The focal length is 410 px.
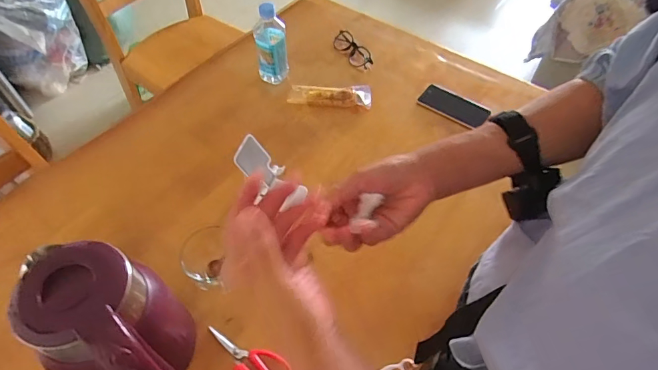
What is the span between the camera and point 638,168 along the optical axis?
0.874 ft

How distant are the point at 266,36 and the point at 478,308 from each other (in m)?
0.730

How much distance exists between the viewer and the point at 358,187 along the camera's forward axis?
0.409 m

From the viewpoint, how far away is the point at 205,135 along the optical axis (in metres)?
0.869

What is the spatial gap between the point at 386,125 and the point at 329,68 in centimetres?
23.6

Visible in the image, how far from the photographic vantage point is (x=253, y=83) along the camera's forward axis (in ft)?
3.189

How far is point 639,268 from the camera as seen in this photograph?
22.1 centimetres

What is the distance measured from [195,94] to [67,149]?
173.1 centimetres

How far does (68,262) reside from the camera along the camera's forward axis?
1.417 ft

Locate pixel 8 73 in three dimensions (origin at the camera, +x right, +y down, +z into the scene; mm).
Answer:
(-1632, -569, 2062)

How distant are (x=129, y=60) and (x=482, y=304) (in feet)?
5.283

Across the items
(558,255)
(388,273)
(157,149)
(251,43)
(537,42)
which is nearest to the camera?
(558,255)

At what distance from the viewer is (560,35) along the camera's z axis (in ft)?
6.110

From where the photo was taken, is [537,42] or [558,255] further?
[537,42]

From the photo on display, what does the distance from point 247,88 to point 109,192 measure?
376 mm

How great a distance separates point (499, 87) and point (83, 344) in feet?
3.202

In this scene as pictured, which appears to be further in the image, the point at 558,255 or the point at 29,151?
the point at 29,151

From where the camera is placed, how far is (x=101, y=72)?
241.4cm

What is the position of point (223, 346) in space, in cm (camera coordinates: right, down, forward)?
(-15.5, 23.9, 59.8)

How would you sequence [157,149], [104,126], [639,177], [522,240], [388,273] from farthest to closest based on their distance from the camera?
1. [104,126]
2. [157,149]
3. [388,273]
4. [522,240]
5. [639,177]

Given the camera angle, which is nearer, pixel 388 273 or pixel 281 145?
pixel 388 273

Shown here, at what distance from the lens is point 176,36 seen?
65.22 inches

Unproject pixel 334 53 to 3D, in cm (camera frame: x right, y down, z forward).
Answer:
(1.5, -34.7, 106.7)
